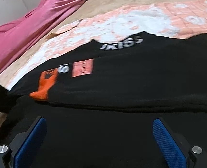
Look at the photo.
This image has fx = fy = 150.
Input: What's the camera depth reading for the black sweatshirt @ (137, 85)? Reply in plain English.
Output: Looking through the camera, the black sweatshirt @ (137, 85) is about 8.9 inches away.
Input: From where the camera is, is the surface at (184, 146) the more distant one compared to the surface at (157, 117)?
Output: no
Input: the surface at (81, 0) or the surface at (137, 68) nearer to camera
Reply in plain English.
Output: Of the surface at (81, 0) and the surface at (137, 68), the camera is closer to the surface at (137, 68).
Input: depth of the surface at (42, 65)
Reply in plain English.
Output: The surface at (42, 65) is at a depth of 14.3 inches.
